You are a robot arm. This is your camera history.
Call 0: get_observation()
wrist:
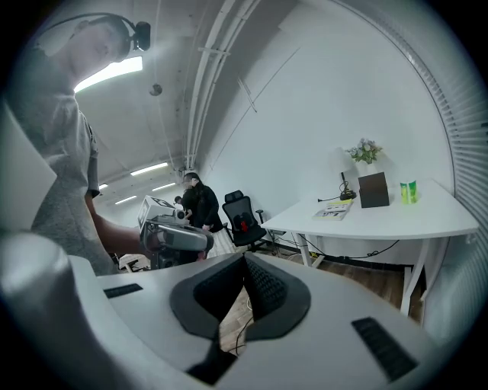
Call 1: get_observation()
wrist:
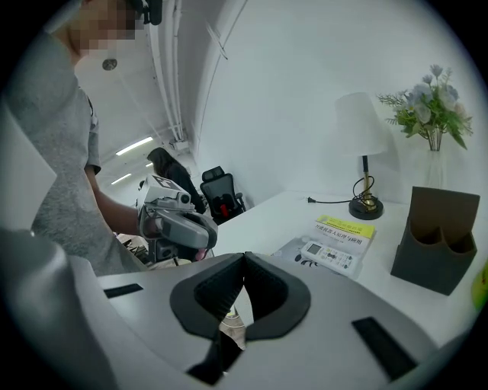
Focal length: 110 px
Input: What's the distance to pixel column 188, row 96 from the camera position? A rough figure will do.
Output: about 2.0 m
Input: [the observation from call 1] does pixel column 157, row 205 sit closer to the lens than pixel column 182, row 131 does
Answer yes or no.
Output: yes
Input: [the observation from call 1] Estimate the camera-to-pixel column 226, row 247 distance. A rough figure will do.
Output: about 0.4 m
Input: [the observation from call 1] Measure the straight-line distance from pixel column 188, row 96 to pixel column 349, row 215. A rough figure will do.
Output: about 3.3 m
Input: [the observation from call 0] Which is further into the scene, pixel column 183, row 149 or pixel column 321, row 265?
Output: pixel column 183, row 149
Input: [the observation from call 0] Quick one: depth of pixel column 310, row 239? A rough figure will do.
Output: about 1.2 m
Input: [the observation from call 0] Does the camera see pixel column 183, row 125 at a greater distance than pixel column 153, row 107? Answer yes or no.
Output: yes
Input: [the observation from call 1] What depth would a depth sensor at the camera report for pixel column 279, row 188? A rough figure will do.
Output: about 0.9 m
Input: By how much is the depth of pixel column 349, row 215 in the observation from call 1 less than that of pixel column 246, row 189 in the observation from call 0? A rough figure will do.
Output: 1.8 m
